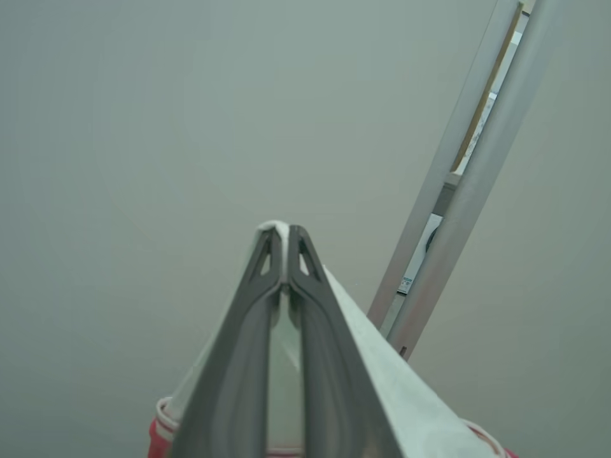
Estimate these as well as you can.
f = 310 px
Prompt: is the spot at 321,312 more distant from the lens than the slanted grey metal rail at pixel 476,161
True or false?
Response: False

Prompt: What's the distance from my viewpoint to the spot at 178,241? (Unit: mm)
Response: The spot at 178,241 sits about 413 mm away.

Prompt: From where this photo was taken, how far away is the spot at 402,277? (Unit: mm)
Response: The spot at 402,277 sits about 463 mm away.

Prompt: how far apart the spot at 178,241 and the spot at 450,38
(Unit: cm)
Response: About 43.9 cm, straight-line.

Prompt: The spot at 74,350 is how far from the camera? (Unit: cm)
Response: It's about 43.0 cm away.

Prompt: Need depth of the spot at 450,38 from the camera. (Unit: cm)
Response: That's 39.5 cm.

